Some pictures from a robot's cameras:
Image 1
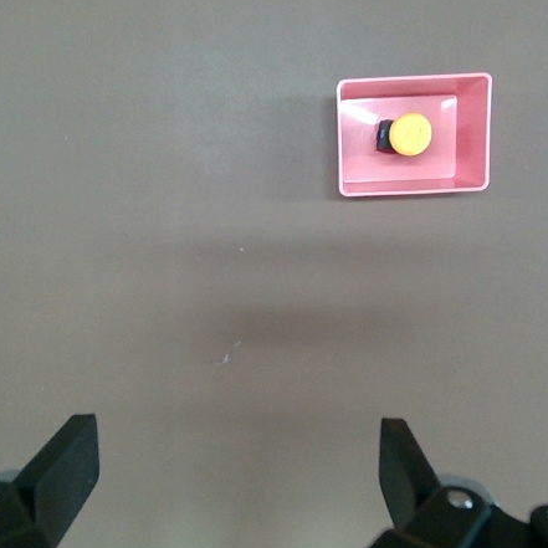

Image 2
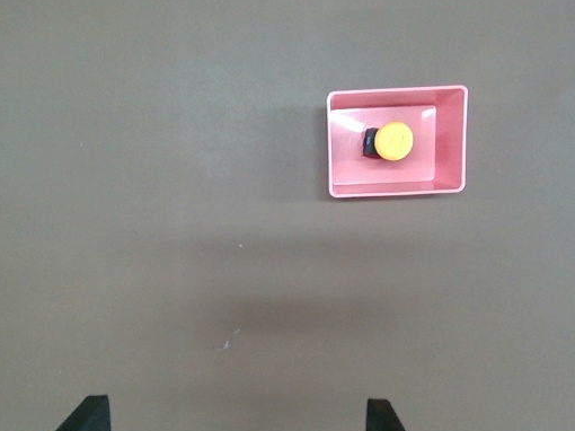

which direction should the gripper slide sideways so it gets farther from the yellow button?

left

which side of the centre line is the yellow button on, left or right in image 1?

right

